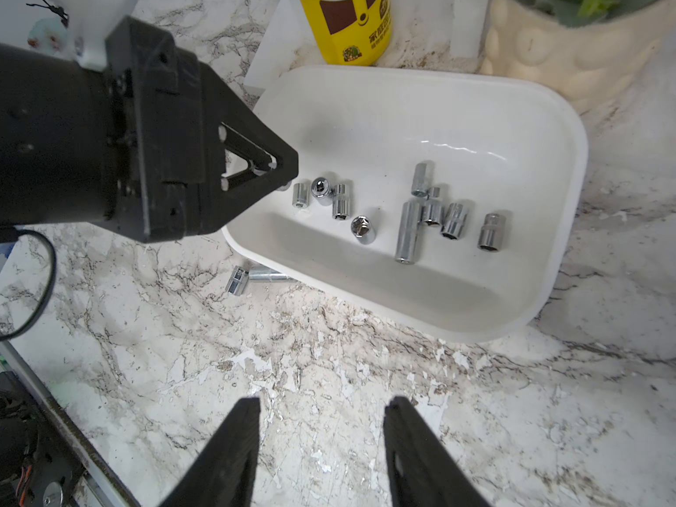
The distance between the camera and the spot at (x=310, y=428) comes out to 253 millimetres.
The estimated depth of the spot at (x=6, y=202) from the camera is 74 millimetres.
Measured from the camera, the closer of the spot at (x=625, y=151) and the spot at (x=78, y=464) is the spot at (x=625, y=151).
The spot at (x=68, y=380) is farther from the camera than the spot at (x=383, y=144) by 59 millimetres.
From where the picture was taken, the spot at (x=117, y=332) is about 334 millimetres away.
